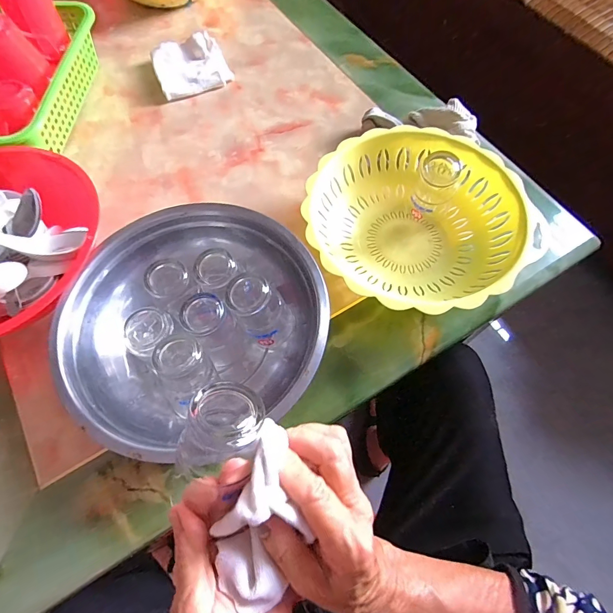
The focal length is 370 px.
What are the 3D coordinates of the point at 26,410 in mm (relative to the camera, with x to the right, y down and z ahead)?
(-297, 110, 389)

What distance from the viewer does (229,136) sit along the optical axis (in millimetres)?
549

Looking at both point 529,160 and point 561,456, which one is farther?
point 529,160

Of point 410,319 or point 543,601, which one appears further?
point 410,319

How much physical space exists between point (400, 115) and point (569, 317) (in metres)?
0.650

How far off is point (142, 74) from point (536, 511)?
3.654 feet

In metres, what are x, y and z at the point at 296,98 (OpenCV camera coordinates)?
(-0.016, -0.328, 0.581)

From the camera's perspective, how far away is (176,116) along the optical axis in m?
0.566

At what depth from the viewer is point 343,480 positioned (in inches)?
8.79

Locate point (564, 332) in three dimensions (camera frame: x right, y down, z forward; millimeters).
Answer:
(628, 64, 893)

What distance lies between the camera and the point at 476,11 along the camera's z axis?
887mm

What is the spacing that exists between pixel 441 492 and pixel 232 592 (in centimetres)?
31.8

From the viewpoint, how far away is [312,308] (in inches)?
15.08

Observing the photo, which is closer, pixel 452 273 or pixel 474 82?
pixel 452 273

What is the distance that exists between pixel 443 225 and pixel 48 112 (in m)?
0.545

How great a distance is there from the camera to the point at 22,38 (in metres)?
0.482

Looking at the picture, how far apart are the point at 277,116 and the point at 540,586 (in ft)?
2.057

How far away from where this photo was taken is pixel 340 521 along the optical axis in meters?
0.210

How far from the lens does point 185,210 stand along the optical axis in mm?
414

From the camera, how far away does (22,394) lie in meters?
0.396

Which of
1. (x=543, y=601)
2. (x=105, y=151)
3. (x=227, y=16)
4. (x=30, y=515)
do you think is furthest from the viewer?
(x=227, y=16)

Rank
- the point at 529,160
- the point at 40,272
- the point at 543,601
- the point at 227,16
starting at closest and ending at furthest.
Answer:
the point at 543,601 → the point at 40,272 → the point at 227,16 → the point at 529,160

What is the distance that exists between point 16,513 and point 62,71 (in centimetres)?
55.7
